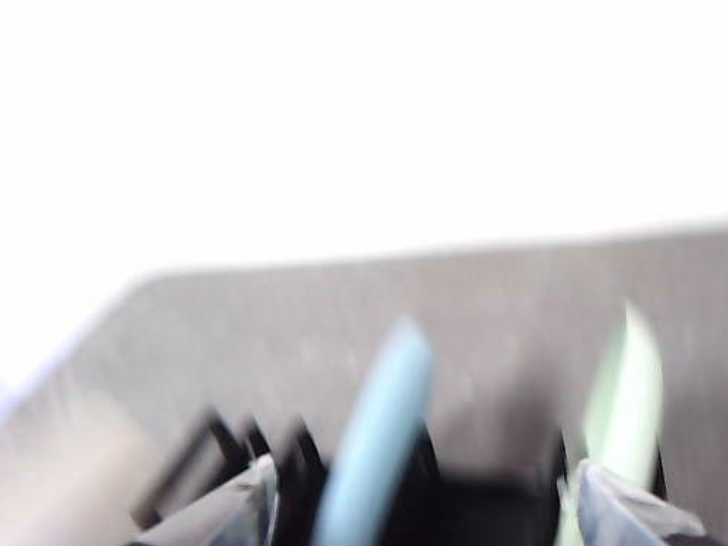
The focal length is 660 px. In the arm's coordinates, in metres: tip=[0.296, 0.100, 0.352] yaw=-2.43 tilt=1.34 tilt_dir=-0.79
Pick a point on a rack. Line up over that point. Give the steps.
Rack: pixel (446, 523)
Going straight down, the gripper lands: below the picture
Offset right in the picture ≈ -0.064 m
Offset up in the picture ≈ 0.265 m
Picture right, in the arm's axes = (cos(yaw), sin(yaw)) = (cos(-2.43), sin(-2.43)) = (-0.757, -0.653)
Picture up, in the arm's axes = (-sin(yaw), cos(yaw)) = (0.653, -0.757)
Move = offset right × picture right + offset up × picture up = -0.064 × (-0.757, -0.653) + 0.265 × (0.653, -0.757) = (0.221, -0.159) m
Goal = tip + move = (0.296, 0.100) + (0.221, -0.159) = (0.517, -0.059) m
Distance to move = √(0.221² + (-0.159)²) = 0.272 m
Lined up to begin with (within 0.02 m)? 0.272 ≥ 0.02, so no
